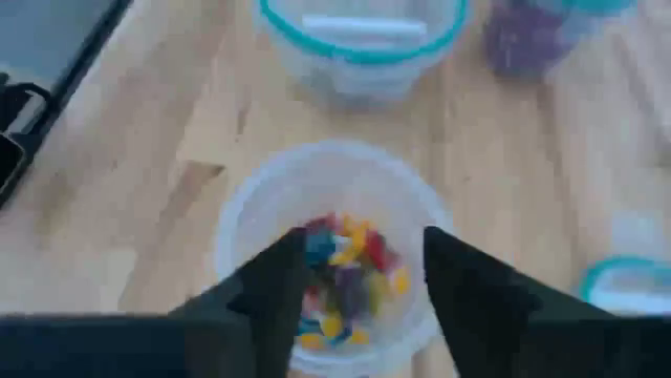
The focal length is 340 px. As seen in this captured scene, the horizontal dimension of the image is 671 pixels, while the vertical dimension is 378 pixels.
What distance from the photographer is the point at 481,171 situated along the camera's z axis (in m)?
0.289

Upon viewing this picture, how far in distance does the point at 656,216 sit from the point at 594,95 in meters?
0.139

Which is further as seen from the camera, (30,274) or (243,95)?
(243,95)

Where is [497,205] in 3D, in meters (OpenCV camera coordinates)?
(0.132, 0.012, 0.275)

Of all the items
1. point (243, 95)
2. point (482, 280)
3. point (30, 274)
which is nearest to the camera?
point (482, 280)

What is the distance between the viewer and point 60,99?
27.0 centimetres

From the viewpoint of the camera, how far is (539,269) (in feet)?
0.815

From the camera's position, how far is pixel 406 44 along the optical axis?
0.267 meters

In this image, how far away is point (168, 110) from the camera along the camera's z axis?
11.00 inches

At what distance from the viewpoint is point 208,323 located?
0.042m

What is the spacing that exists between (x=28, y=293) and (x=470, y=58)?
1.358 feet

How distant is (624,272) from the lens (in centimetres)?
25.5

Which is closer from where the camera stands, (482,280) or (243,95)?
(482,280)

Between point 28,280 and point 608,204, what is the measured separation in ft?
1.429

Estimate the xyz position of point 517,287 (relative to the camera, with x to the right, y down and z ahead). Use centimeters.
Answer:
(3.6, 1.9, 6.7)

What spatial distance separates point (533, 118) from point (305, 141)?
22.3 centimetres

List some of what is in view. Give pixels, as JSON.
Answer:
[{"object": "candy", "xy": [341, 278]}]

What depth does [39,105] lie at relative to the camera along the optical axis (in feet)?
0.845
